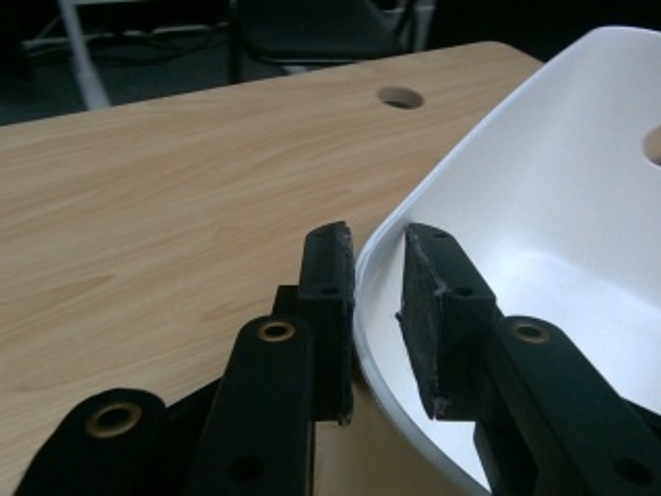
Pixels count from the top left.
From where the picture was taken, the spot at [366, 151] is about 38.6 cm away.
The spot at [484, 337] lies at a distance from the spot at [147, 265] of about 24.1 cm.
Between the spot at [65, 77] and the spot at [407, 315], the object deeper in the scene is the spot at [65, 77].
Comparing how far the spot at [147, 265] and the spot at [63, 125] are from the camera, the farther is the spot at [63, 125].
